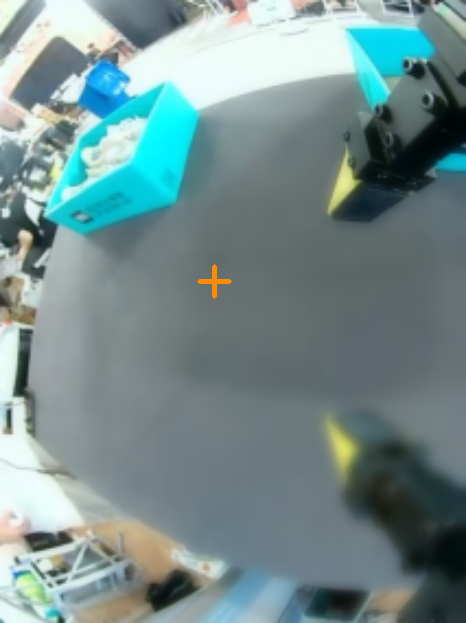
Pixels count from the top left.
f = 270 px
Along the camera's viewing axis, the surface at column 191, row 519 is 34.7cm out.
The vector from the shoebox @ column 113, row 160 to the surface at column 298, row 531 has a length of 86.3cm.
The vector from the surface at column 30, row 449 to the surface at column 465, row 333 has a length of 124.5cm.
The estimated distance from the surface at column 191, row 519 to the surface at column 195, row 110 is 88.0cm.
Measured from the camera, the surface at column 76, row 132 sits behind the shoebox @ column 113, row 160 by 302.7cm.
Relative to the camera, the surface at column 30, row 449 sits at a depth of 69.8cm.
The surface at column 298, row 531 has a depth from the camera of 27.3cm.
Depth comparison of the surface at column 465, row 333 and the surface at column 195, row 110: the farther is the surface at column 195, row 110.
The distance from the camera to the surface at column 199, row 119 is 56.1cm.
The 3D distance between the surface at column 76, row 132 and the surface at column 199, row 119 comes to 507.7cm.
